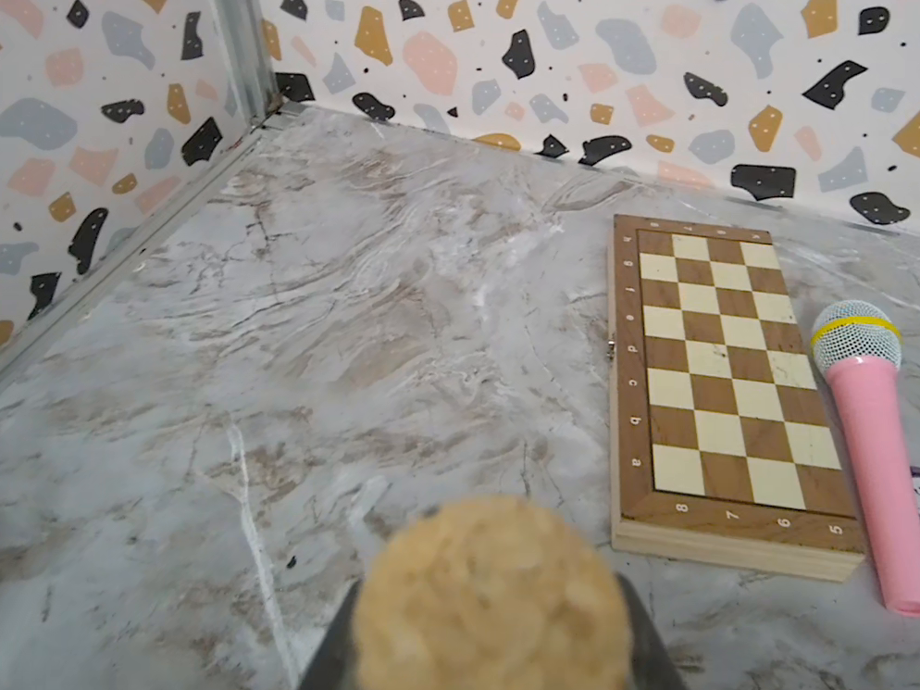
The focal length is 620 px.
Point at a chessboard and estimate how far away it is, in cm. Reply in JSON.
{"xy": [730, 490], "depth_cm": 32.5}
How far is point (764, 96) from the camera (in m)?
0.534
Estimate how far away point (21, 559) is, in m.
0.317
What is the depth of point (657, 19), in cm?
52.4
